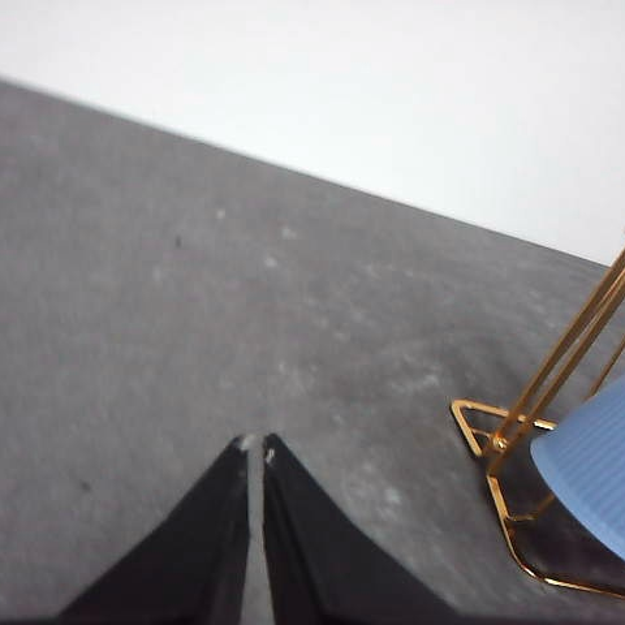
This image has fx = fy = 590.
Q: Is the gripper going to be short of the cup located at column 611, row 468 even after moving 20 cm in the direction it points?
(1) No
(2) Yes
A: (1) No
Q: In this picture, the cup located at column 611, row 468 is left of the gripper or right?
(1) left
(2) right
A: (2) right
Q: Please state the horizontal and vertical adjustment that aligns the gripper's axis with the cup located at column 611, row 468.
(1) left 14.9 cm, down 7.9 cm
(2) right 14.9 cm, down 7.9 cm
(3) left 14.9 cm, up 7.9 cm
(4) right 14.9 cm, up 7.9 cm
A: (2) right 14.9 cm, down 7.9 cm
